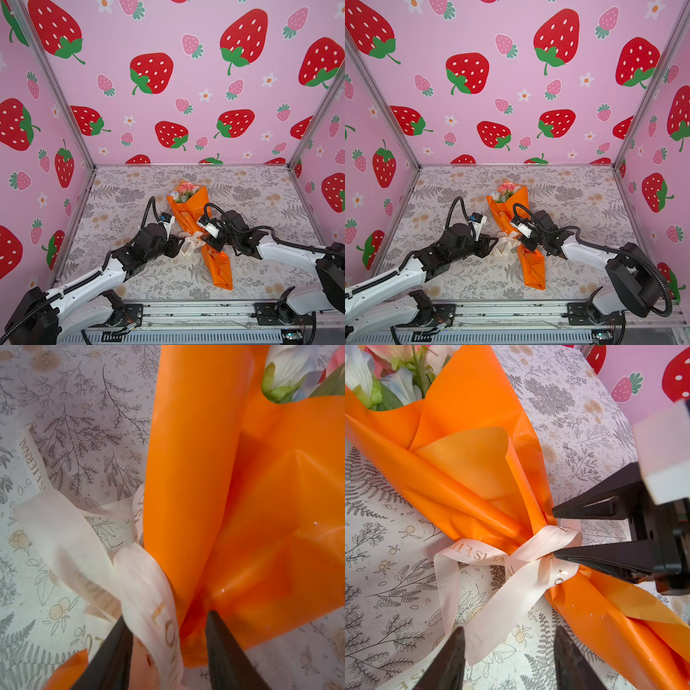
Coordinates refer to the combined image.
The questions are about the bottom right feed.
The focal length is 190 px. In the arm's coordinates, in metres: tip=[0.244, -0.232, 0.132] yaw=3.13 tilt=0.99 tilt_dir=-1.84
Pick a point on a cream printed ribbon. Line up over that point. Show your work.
Cream printed ribbon: at (512, 580)
Where the gripper would land: (480, 635)
Error right in the image ≈ 0.020 m
Error up in the image ≈ 0.036 m
Image right, in the arm's axes = (cos(yaw), sin(yaw)) = (cos(3.13), sin(3.13)) = (-1.000, 0.012)
Image up, in the arm's axes = (-sin(yaw), cos(yaw)) = (-0.012, -1.000)
Move = error right × image right + error up × image up = 0.020 × (-1.000, 0.012) + 0.036 × (-0.012, -1.000) = (-0.020, -0.036) m
New position = tip + move = (0.244, -0.232) + (-0.020, -0.036) = (0.224, -0.268) m
Length of the move = √((-0.020)² + (-0.036)²) = 0.041 m
Already lined up (within 0.02 m)? 0.041 ≥ 0.02, so no
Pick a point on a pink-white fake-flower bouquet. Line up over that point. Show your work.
Pink-white fake-flower bouquet: at (398, 377)
Where the gripper would land: (480, 635)
Error right in the image ≈ -0.104 m
Error up in the image ≈ 0.221 m
Image right, in the arm's axes = (cos(yaw), sin(yaw)) = (cos(3.13), sin(3.13)) = (-1.000, 0.012)
Image up, in the arm's axes = (-sin(yaw), cos(yaw)) = (-0.012, -1.000)
Move = error right × image right + error up × image up = -0.104 × (-1.000, 0.012) + 0.221 × (-0.012, -1.000) = (0.101, -0.222) m
New position = tip + move = (0.244, -0.232) + (0.101, -0.222) = (0.345, -0.454) m
Length of the move = √(0.101² + (-0.222)²) = 0.244 m
Already lined up (within 0.02 m)? 0.244 ≥ 0.02, so no
